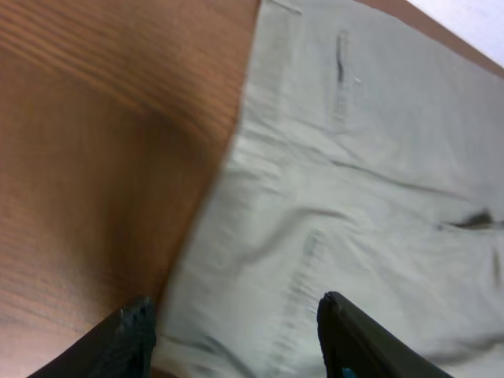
Input: Quick sanity check: is the cloth @ 393,143 closer than 930 millimeters to the end effector tips? Answer in JSON.
Output: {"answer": true}
